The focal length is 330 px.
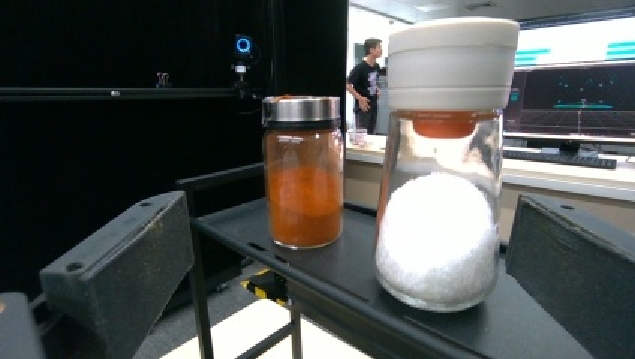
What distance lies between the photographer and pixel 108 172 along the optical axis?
114.9 cm

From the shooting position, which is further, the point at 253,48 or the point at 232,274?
the point at 232,274

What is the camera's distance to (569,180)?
4.074 feet

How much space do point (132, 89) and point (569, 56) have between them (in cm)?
414.0

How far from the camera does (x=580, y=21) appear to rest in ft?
11.159

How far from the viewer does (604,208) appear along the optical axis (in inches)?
47.05

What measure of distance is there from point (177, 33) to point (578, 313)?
4.695 feet

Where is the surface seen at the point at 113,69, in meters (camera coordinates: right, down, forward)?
(-0.691, -0.373, 1.095)

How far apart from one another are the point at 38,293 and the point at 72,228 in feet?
0.747

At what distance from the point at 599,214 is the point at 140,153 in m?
1.736

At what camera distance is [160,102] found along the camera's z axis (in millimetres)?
1242

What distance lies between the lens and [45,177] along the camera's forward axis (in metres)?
1.015

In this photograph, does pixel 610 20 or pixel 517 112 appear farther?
pixel 610 20

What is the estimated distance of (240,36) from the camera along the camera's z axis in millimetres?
1304

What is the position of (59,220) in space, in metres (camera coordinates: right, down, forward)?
(-0.850, 0.135, 1.065)

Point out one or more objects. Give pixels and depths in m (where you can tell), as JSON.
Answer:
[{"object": "white-lidded jar", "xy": [441, 172]}, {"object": "orange spice jar", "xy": [303, 172], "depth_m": 0.203}]

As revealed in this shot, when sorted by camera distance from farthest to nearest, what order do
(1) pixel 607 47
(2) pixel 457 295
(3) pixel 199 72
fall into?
(1) pixel 607 47
(3) pixel 199 72
(2) pixel 457 295

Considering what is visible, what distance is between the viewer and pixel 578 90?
146.4cm
